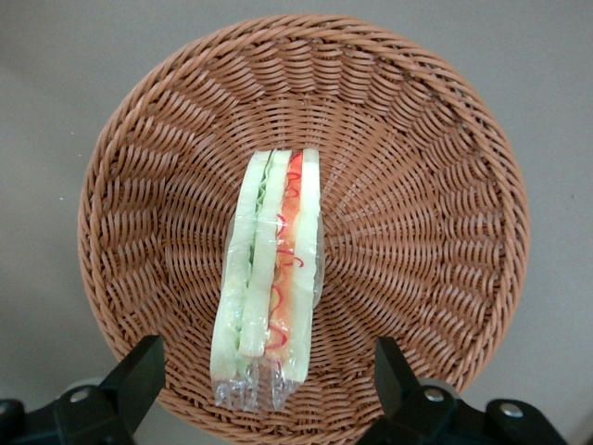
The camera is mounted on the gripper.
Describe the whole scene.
A round, reddish-brown woven basket sits on a plain grey surface, viewed from above. Inside it is a sandwich in clear plastic wrap, with white bread and green and red-orange fillings. Two black gripper fingers reach in from the bottom corners of the view.
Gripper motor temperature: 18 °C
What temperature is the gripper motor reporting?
The gripper motor is reporting 18 °C.
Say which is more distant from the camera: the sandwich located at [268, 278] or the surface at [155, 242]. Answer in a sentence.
Measured from the camera, the farther of the sandwich located at [268, 278] and the surface at [155, 242] is the surface at [155, 242].
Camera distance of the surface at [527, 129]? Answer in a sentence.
The surface at [527, 129] lies at roughly 270 mm from the camera.
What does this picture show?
A wrapped sandwich lies in a round woven basket, seen from above with a black gripper at the bottom edge.
